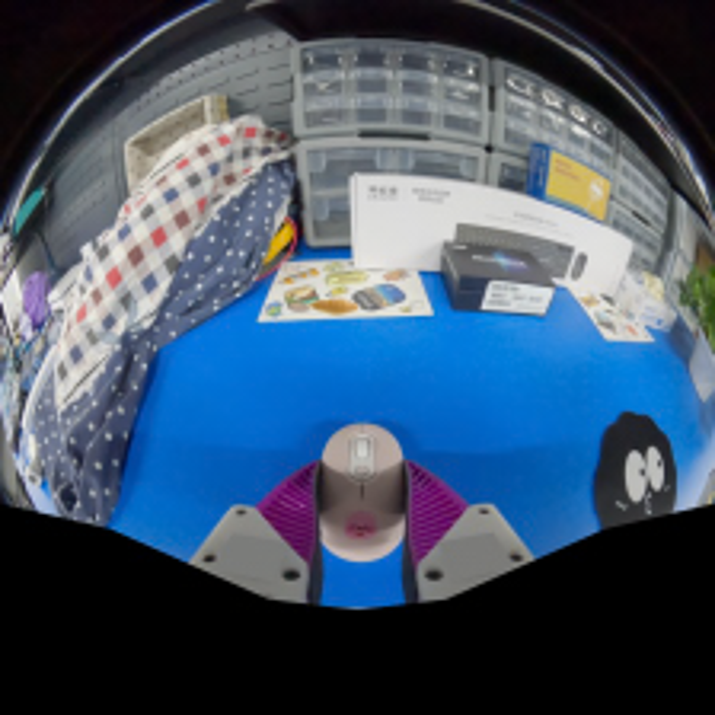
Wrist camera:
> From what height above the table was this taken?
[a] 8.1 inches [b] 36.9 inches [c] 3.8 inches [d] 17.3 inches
a
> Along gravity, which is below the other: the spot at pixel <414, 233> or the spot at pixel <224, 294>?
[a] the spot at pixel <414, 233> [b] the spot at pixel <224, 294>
b
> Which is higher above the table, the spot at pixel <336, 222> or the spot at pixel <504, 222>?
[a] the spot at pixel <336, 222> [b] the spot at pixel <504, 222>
b
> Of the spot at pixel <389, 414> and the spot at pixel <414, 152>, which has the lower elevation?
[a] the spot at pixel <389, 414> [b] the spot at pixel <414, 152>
a
